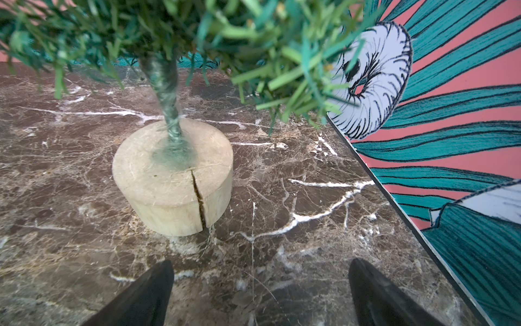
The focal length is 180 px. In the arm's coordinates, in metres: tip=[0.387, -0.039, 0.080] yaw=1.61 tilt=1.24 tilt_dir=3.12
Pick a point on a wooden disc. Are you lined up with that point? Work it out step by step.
Wooden disc: at (161, 193)
Going straight down, the gripper lands at: (246, 299)
Error right in the image: about -0.070 m
Error up in the image: about 0.050 m
Image right, in the arm's axes = (cos(yaw), sin(yaw)) = (cos(1.61), sin(1.61)) = (-0.039, 0.999)
Image up, in the arm's axes = (-sin(yaw), cos(yaw)) = (-0.999, -0.039)
Move = error right * image right + error up * image up = -0.070 * (-0.039, 0.999) + 0.050 * (-0.999, -0.039) = (-0.047, -0.072) m
New position = tip + move = (0.387, -0.039) + (-0.047, -0.072) = (0.340, -0.111) m
Length of the move = sqrt((-0.047)^2 + (-0.072)^2) = 0.086 m
Lined up (within 0.02 m)? 0.086 >= 0.02, so no
